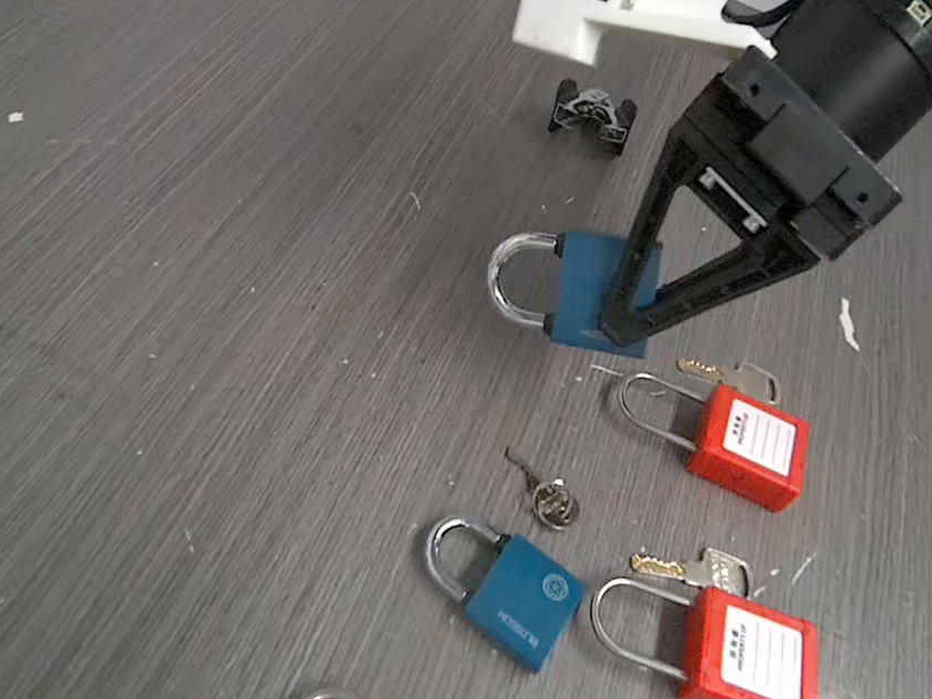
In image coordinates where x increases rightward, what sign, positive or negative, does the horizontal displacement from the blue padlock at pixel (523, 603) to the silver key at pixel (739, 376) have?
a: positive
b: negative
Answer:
a
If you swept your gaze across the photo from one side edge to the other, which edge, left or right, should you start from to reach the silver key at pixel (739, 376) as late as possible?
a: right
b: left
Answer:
b
